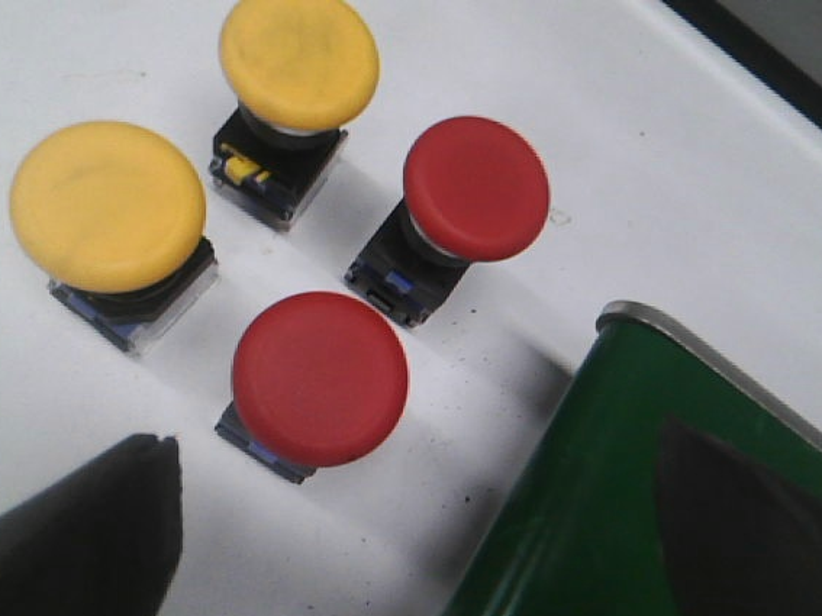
If pixel rows were numbered from the bottom of the photo upward, which of the yellow button located at (108, 203) or the red button located at (321, 377) would sit on a lower-numbered row? the red button
Of the two ends of the x-interval covering the red button located at (321, 377) and the yellow button located at (108, 203), which, left or right, is set by the red button located at (321, 377)? right
If someone named the wrong side of the red button located at (321, 377) for the yellow button located at (108, 203) from the camera's view, which side would the error say: left or right? right
